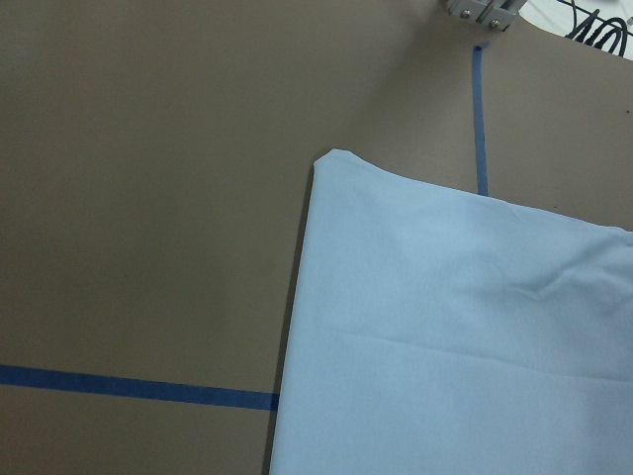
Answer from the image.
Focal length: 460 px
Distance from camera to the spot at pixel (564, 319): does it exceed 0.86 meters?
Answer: no
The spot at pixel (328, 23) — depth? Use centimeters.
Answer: Maybe 40.9 centimeters.
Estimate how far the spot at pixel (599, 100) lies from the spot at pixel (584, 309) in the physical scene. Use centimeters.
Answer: The distance is about 23.8 centimeters.
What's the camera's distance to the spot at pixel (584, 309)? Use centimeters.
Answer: Roughly 37.4 centimeters from the viewpoint.
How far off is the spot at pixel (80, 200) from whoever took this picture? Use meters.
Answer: Somewhere near 0.295 meters.
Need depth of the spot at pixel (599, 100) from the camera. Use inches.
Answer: Roughly 18.7 inches from the viewpoint.
